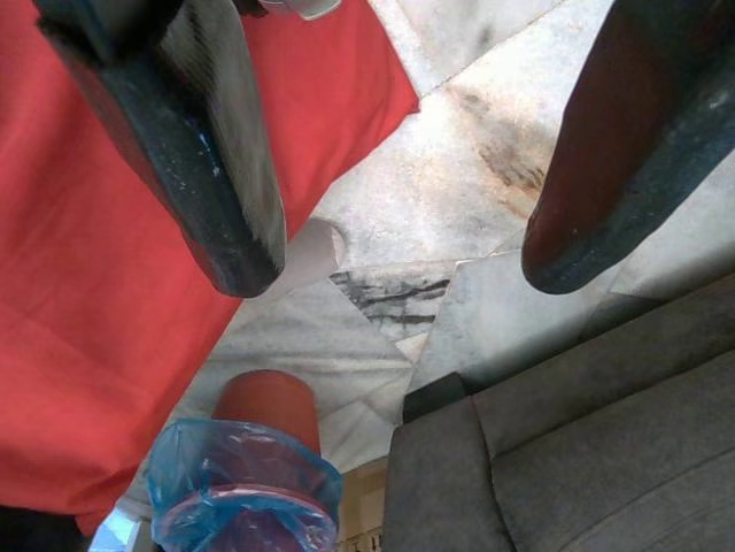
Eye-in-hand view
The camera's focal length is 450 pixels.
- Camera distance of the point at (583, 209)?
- 7.7 cm
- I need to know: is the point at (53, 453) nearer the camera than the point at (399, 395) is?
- yes
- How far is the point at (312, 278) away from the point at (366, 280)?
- 11.0 cm
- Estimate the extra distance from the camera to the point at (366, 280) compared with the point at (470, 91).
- 16.1 cm
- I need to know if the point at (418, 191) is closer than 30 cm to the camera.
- no
